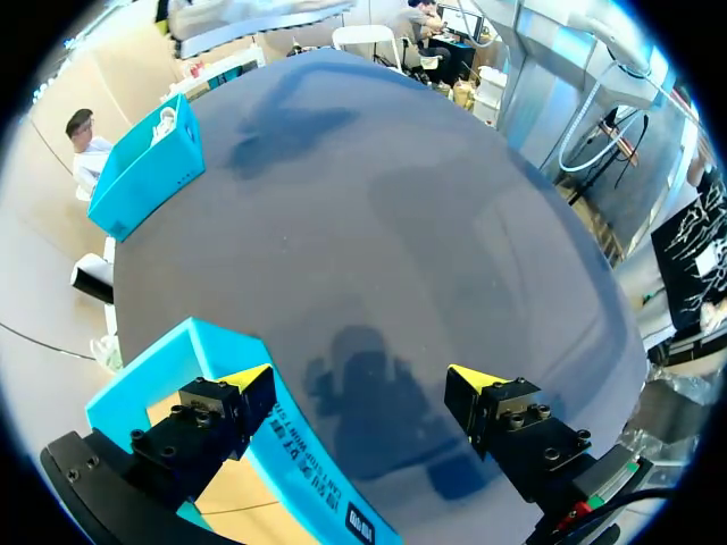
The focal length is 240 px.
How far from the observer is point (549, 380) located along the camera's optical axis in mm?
256

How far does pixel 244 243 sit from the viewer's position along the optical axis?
0.346 meters

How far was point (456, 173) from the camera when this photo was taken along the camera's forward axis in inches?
15.19

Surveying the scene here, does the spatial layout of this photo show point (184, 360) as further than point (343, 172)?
No

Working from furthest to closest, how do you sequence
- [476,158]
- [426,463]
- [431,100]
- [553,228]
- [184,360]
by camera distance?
[431,100] > [476,158] > [553,228] > [426,463] > [184,360]

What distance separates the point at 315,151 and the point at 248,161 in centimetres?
14.5

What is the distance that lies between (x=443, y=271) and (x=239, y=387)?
0.976 ft

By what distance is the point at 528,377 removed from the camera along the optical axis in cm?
26.2

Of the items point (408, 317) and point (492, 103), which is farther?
point (492, 103)

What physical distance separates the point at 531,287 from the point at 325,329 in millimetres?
315

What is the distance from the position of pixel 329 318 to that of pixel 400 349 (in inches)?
3.82

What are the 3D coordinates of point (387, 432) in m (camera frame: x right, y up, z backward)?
(0.032, -0.189, -0.251)

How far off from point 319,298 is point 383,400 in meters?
0.155

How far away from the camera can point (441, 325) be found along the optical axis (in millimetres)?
296

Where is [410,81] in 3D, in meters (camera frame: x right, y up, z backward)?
(0.147, 0.591, -0.531)

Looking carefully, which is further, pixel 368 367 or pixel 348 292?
pixel 348 292

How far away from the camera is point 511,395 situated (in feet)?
0.212

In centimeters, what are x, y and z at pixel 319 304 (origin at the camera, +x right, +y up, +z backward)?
(-5.5, -3.5, -31.0)

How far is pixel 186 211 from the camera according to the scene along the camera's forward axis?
1.248 ft

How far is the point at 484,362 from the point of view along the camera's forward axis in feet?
0.903

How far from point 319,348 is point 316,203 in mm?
221

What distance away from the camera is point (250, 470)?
22.3cm

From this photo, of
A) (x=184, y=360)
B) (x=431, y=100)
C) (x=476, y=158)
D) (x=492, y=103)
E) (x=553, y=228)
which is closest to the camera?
(x=184, y=360)
